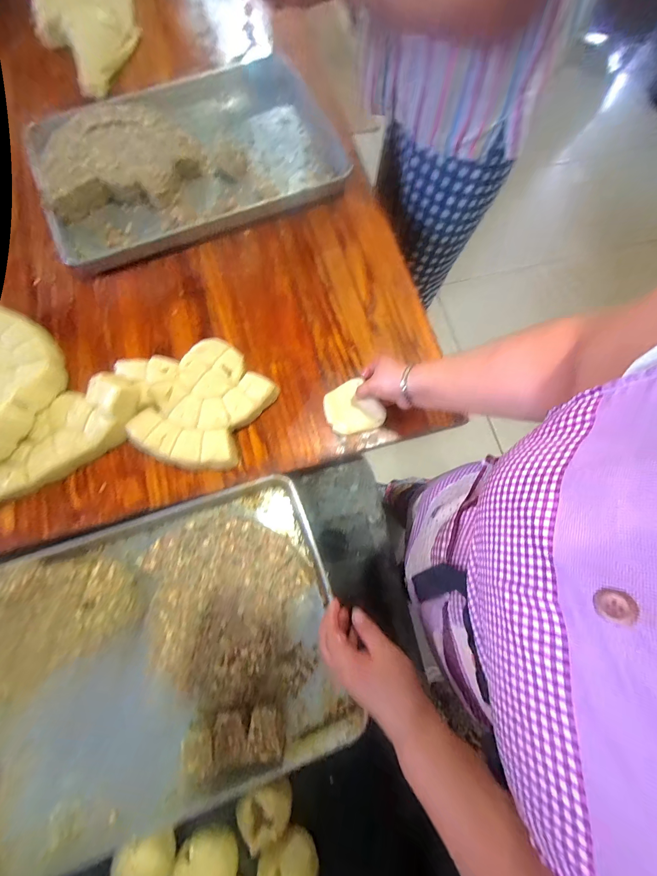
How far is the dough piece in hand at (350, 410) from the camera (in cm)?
58.0
